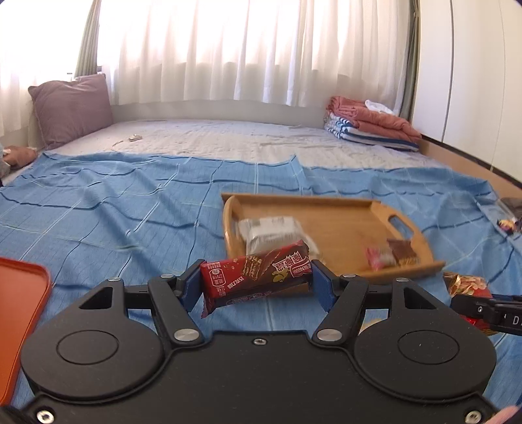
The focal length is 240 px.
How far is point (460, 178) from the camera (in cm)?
73.5
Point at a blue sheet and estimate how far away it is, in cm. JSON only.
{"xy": [93, 218], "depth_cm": 38.4}
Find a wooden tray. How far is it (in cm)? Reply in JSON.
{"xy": [343, 227], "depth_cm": 44.3}
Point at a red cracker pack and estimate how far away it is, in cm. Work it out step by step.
Location: (243, 279)
Opposite edges: (248, 255), (258, 297)
Size in the image = √((258 - 248)² + (297 - 255)²) = 43 px
Physical size ≈ 2.5 cm
Depth = focal length · physical size / size in the image = 240 · 2.5 / 43 = 14.0 cm
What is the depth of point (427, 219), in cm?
47.6
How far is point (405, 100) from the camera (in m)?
1.48
